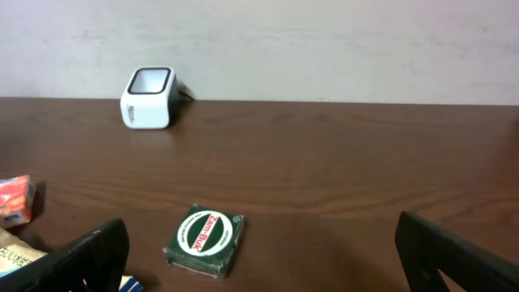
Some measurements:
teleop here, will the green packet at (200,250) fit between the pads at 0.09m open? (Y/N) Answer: Y
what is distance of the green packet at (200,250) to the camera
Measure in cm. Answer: Approximately 24.9cm
